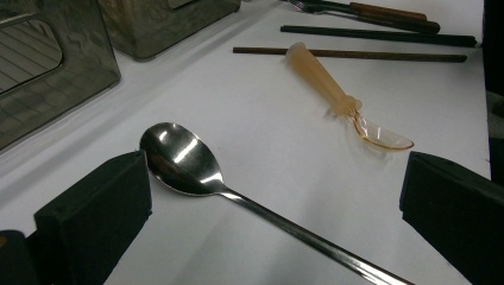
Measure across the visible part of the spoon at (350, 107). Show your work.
Actual size ≈ 12.3 cm
Endpoints: (288, 51), (398, 150)
Size in the image = √((398 - 288)² + (150 - 51)²) = 148 px
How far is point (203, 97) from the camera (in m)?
0.196
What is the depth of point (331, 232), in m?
0.140
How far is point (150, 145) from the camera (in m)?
0.140
